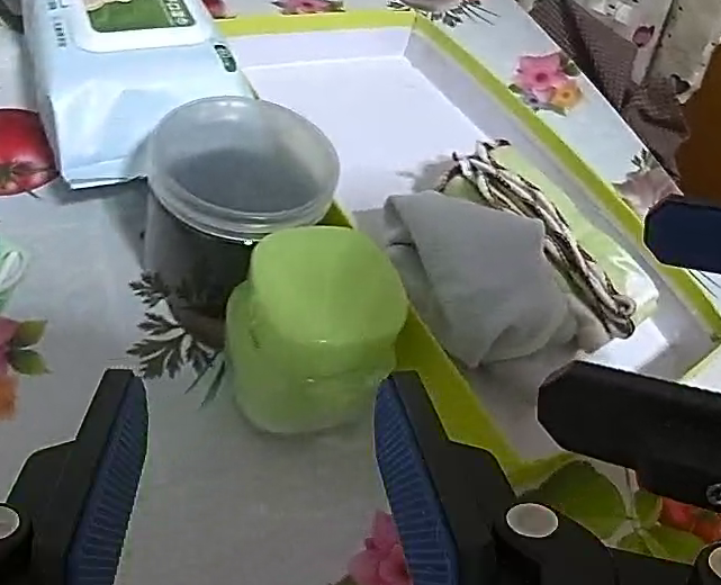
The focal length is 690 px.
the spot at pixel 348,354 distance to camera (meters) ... 0.20
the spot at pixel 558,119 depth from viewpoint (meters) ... 0.44
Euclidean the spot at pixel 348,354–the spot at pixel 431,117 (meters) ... 0.23
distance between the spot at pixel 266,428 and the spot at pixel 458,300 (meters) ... 0.08
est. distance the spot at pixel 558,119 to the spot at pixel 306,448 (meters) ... 0.30
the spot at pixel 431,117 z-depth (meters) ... 0.40
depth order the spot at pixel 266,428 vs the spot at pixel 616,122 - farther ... spot at pixel 616,122
